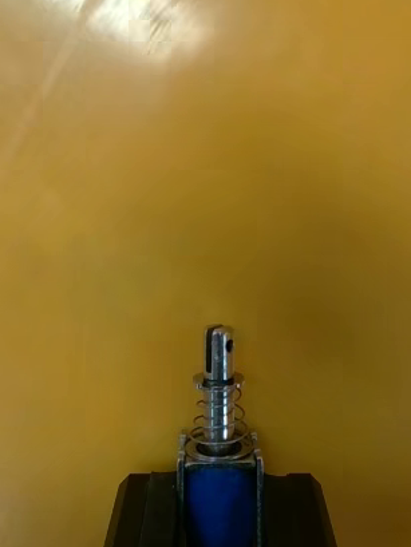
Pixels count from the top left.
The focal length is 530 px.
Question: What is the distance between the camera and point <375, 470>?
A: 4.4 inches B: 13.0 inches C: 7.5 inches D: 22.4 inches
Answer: A

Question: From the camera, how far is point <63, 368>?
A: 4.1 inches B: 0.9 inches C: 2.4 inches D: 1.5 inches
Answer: A

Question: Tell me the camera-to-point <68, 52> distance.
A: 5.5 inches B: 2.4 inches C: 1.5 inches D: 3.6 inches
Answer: D

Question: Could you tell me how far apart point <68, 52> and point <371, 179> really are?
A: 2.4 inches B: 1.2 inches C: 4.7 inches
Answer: A

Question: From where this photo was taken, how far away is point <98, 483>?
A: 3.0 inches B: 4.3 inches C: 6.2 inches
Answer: B

